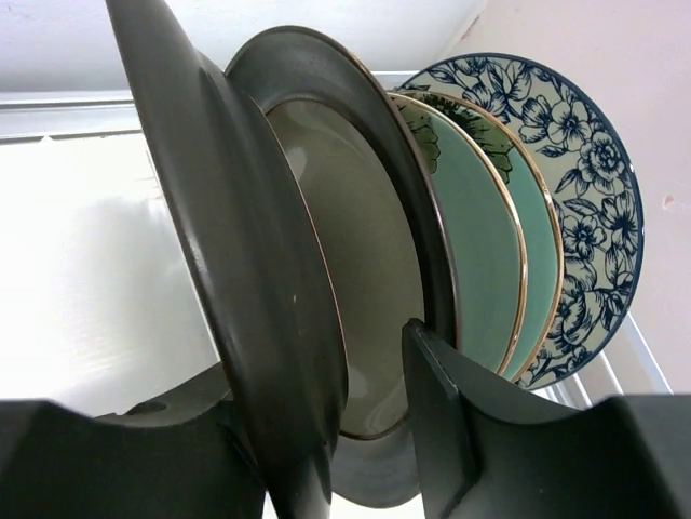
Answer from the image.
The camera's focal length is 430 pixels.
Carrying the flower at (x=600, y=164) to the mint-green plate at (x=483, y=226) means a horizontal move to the left in the frame.
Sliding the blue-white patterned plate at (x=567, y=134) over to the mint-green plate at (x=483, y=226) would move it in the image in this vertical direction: down.
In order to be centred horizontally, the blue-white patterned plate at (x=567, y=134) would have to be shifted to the left.
